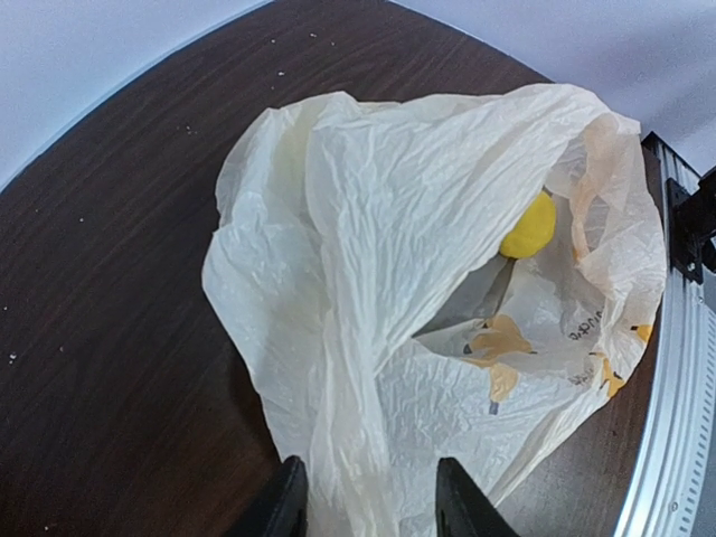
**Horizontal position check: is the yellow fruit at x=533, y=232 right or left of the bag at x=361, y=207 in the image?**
right

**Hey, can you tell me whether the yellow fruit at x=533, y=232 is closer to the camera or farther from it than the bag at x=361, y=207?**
farther

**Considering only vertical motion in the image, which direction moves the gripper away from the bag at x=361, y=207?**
down

